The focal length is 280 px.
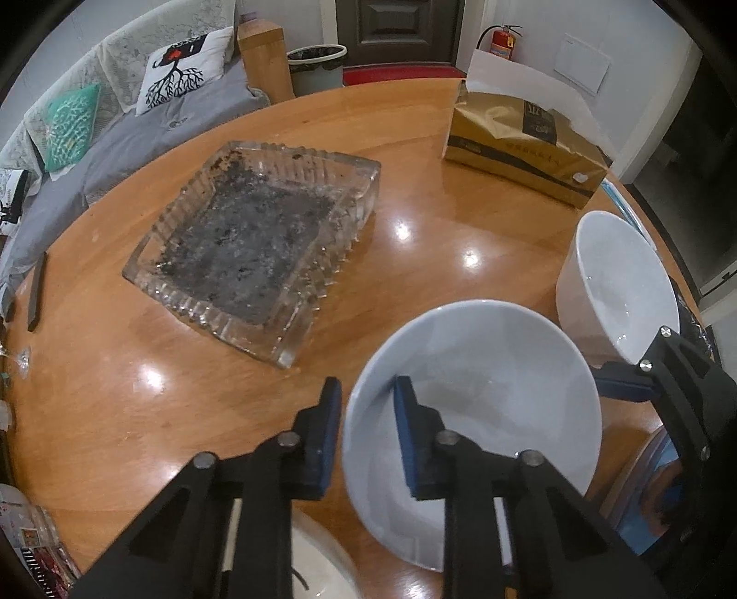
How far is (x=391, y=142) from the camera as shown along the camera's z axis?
25.5 centimetres

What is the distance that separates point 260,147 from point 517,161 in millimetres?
226

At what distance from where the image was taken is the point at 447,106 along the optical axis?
29.3cm

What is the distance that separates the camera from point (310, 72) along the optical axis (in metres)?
0.813

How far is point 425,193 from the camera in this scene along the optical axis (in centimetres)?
22.5

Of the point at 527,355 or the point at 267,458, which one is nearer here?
the point at 267,458

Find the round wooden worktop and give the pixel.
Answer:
(114, 414)

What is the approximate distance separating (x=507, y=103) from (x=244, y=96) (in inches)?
28.05

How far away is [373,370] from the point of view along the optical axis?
0.344 feet

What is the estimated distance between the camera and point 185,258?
188 mm

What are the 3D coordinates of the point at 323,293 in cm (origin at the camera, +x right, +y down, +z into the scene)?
(-2.7, -1.2, 17.6)

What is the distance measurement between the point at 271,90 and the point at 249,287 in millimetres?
749

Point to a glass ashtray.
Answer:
(257, 244)

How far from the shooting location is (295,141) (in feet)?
0.851

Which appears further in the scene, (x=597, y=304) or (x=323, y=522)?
(x=597, y=304)

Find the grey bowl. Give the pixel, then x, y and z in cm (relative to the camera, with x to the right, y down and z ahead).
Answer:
(474, 409), at (5.7, 5.2, 13.6)

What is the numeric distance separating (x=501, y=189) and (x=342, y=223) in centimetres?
17.2

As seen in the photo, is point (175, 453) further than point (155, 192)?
No

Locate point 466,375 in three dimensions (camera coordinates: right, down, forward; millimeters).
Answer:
(50, 32, 134)

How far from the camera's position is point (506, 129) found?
0.600 ft
